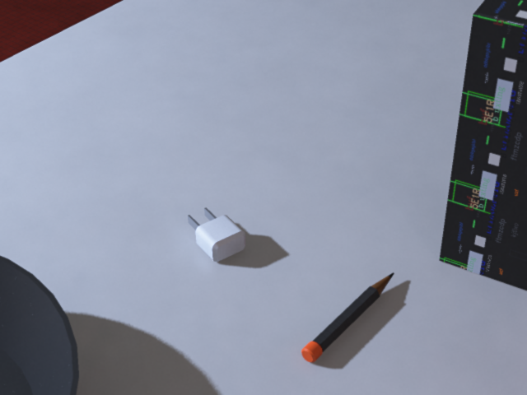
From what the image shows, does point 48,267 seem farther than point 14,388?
Yes

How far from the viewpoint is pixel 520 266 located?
556mm

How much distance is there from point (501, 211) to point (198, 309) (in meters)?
0.186

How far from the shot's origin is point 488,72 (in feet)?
1.623

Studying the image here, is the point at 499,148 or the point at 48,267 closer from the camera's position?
the point at 499,148

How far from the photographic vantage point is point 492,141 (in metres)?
0.518

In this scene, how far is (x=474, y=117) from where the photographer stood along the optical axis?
1.688 feet

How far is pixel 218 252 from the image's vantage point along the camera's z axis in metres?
0.582

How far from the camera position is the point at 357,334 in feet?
1.771

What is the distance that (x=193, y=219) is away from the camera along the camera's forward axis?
60.5 centimetres

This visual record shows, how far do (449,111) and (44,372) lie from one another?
37.7 centimetres

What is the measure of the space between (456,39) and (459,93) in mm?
87

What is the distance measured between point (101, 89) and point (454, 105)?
0.280 meters

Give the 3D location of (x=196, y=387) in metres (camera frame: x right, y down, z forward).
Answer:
(-0.037, 0.103, 0.511)

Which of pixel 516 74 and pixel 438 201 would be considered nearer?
pixel 516 74

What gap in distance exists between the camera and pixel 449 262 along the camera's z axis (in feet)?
1.913

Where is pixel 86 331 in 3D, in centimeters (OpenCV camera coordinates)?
(-10.3, 7.8, 54.5)
